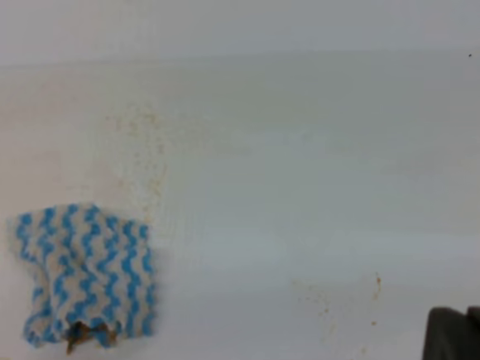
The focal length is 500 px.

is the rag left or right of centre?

left

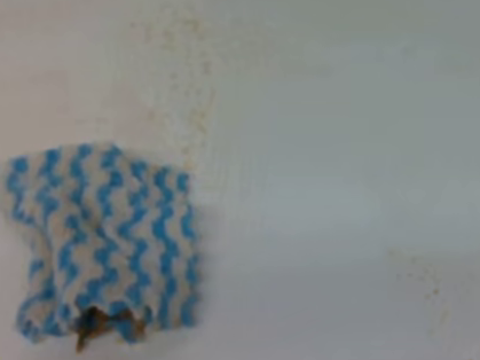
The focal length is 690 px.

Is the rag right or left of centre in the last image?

left

